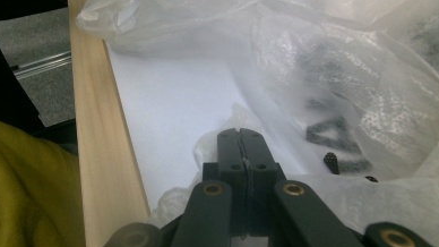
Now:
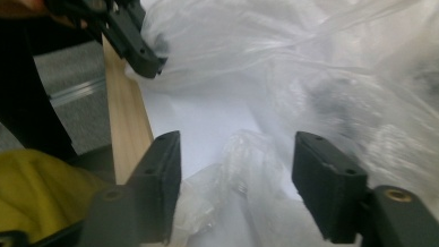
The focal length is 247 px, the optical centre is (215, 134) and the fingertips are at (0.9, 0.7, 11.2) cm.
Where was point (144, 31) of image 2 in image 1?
out of view
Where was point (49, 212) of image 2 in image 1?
[5, 185]
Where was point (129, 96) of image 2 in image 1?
[98, 63]
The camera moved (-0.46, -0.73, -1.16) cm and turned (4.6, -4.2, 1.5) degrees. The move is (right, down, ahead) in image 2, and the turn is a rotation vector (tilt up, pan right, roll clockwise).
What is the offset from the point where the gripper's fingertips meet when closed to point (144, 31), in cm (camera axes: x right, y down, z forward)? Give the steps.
In image 1: out of view, so can't triangulate
Estimated depth ≈ 15.8 cm
Right of the camera = (x - centre x) * depth / focal length = (144 - 215) * 15.8 / 247 = -4.5 cm
Down from the camera = (y - centre y) * depth / focal length = (31 - 134) * 15.8 / 247 = -6.6 cm
From the fingertips = (right, down, depth) - fingertips = (-4.5, -6.6, 15.8) - (0.9, 0.7, 11.2) = (-5.4, -7.3, 4.6) cm
Between the fingers? no
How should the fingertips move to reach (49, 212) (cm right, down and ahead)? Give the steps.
In image 1: (5, 185)
Lens distortion: small
Corrected for the turn = (5, 185) rotated by (-4.6, 4.2, -1.5) degrees = (32, 208)
Parallax in x = 32 - 49 = -17 px
Pixels from centre = 32 - 215 = -183 px
Depth = (focal length * move right - pixels from centre * move ahead) / parallax = (247 * (-0.46) - (-183) * (-1.16)) / (-17) = (-113.62 - 212.28) / (-17) = -325.9 / (-17) = 19.2 cm
Right of the camera ≈ -13.1 cm
Down from the camera ≈ 6.1 cm
From the fingertips = (right, down, depth) - fingertips = (-13.1, 6.1, 19.2) - (0.9, 0.7, 11.2) = (-14.0, 5.4, 8.0) cm
Between the fingers? no
